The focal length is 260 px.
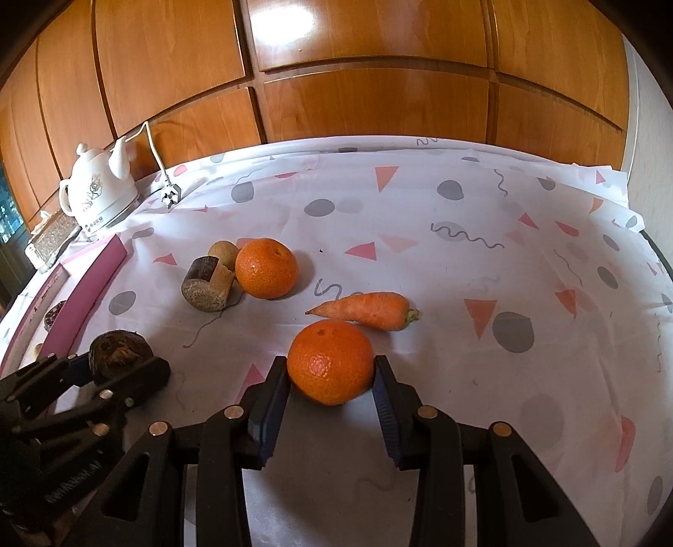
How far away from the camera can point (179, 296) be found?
17.4 cm

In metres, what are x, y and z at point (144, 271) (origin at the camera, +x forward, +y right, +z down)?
(0.202, -0.179, -0.022)

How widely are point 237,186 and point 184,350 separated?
0.690 ft

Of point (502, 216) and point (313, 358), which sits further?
point (502, 216)

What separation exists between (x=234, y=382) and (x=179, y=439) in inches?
2.36

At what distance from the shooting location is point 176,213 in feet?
0.88

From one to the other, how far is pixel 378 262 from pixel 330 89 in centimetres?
31.6

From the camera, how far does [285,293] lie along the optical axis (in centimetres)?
16.0

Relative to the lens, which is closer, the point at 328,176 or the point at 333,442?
the point at 333,442

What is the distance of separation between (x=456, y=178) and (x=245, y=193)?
234 millimetres

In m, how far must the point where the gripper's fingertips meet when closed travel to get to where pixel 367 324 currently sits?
0.03

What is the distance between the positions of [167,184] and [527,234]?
463 mm

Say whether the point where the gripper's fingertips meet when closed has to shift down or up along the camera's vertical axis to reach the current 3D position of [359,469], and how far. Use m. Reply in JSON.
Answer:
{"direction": "down", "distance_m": 0.035}

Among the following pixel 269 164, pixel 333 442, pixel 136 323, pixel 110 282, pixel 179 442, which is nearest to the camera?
pixel 179 442

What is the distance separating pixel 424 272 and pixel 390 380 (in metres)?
0.10

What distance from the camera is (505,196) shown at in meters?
0.22

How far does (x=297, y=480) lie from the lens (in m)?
0.09

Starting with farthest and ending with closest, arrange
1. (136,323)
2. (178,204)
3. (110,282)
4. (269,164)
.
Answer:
(269,164) > (178,204) > (110,282) > (136,323)

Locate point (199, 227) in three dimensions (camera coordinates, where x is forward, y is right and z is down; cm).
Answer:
(24.5, -14.0, -7.1)

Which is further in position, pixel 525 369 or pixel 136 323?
pixel 136 323

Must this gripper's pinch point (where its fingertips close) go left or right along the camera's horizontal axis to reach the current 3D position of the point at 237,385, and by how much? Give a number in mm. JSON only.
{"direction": "left", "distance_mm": 50}

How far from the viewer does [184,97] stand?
0.31 m

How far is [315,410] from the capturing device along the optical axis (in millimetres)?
109

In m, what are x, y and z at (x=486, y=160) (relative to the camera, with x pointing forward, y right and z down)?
(0.296, 0.233, -0.198)

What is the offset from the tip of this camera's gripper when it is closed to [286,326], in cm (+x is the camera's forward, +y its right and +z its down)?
(1.9, -2.6, -1.8)

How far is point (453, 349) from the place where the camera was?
12.3 cm

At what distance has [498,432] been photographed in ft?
0.20
